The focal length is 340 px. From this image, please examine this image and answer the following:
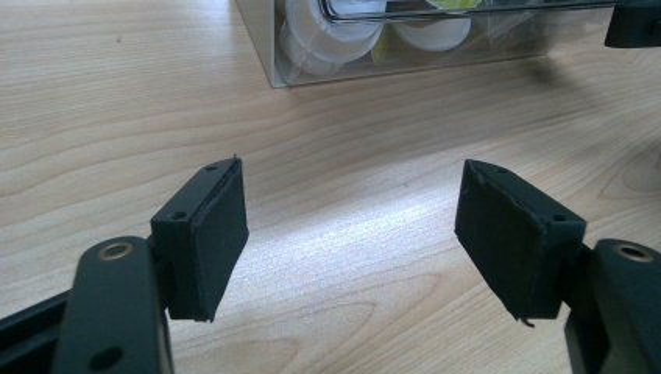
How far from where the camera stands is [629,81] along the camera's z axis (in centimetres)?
30.8

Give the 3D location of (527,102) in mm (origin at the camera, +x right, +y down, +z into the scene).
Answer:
(154, -66, 262)

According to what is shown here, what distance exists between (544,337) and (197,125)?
0.214 meters

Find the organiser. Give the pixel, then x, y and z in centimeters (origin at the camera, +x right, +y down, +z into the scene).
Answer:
(404, 47), at (4.5, -8.6, 20.7)

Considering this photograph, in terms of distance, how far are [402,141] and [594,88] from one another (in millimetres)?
207

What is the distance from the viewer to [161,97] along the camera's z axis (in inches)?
7.76

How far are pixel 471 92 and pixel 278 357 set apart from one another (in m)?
0.223

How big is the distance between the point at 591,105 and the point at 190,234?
329 mm

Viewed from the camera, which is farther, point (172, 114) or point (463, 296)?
point (172, 114)

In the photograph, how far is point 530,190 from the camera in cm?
8.4

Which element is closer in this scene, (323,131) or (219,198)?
(219,198)

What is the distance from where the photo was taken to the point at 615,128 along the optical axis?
26.6 cm

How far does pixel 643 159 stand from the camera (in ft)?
0.831

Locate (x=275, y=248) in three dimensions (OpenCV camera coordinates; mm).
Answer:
(-27, 30, 164)

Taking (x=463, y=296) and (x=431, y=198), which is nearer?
(x=463, y=296)

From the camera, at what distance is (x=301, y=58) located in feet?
0.616

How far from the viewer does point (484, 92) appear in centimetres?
25.8

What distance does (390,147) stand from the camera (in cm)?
21.1
